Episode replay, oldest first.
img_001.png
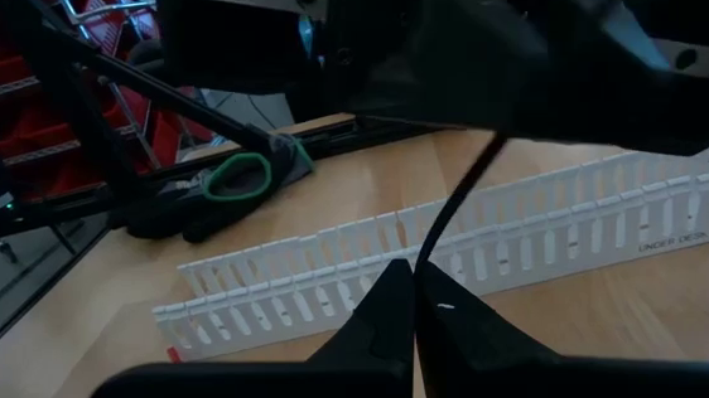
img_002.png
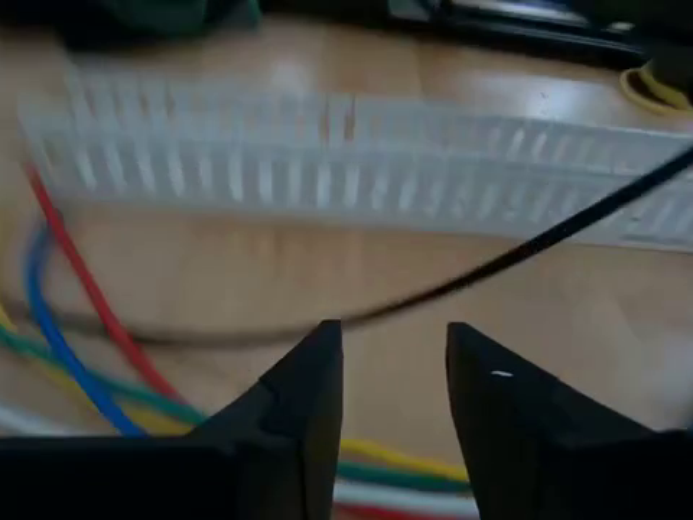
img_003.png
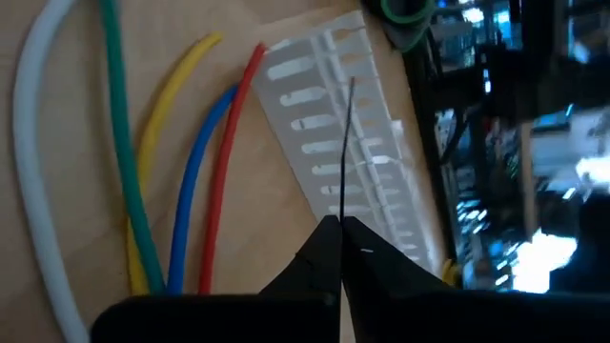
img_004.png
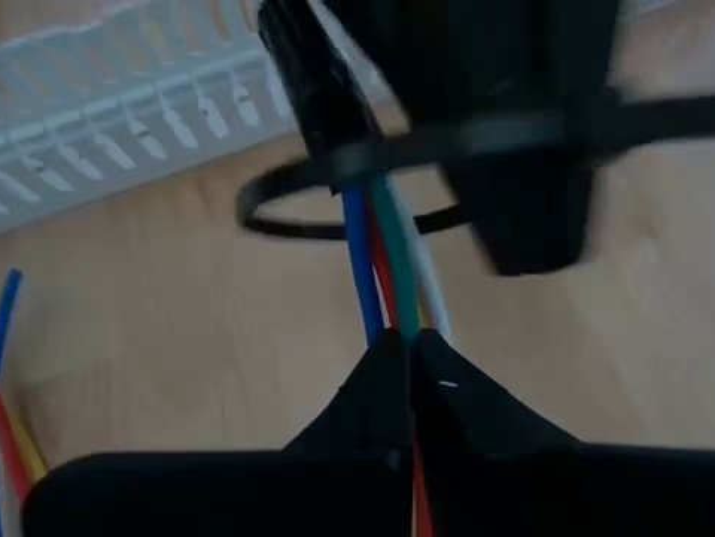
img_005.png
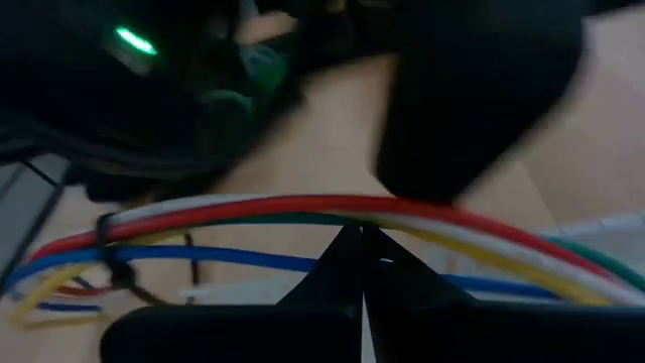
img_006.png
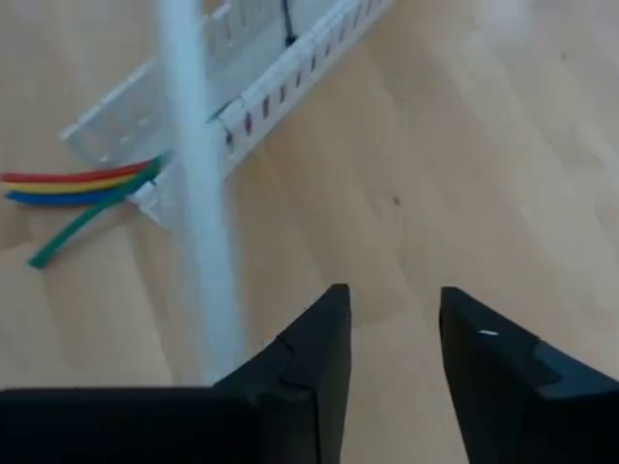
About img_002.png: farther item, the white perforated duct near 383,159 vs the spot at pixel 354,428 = The white perforated duct near 383,159
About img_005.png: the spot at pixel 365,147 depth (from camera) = 0.26m
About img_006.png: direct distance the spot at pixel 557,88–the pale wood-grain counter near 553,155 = 0.06m
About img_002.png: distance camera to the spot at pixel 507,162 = 0.23m
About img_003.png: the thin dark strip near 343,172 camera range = 0.16m
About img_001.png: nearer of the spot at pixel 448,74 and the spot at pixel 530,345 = The spot at pixel 530,345
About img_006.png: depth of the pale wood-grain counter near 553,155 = 0.26m
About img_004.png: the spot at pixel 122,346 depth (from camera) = 0.20m
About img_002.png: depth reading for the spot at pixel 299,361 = 0.08m
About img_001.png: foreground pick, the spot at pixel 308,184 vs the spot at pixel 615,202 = The spot at pixel 615,202
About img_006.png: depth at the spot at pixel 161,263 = 0.23m
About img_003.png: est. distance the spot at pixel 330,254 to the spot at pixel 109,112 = 0.09m
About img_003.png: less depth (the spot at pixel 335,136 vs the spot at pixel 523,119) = The spot at pixel 335,136
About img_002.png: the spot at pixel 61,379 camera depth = 0.17m
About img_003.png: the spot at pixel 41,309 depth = 0.09m
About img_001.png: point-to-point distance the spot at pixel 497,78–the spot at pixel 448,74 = 0.02m
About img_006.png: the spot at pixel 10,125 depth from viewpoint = 0.25m
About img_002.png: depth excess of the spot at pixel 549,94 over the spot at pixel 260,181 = 0.18m
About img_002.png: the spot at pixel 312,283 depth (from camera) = 0.23m
